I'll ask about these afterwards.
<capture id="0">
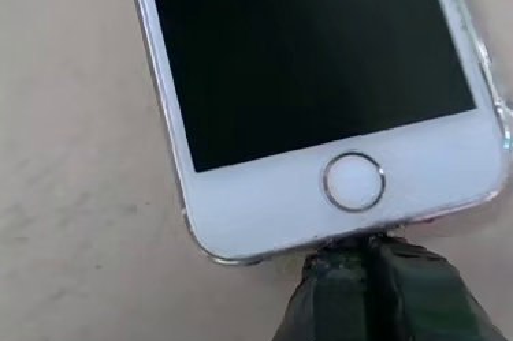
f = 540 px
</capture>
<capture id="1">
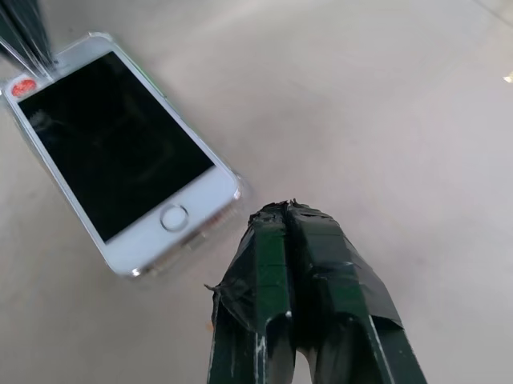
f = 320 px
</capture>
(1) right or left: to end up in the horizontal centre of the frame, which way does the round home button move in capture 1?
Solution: right
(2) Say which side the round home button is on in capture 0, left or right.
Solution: right
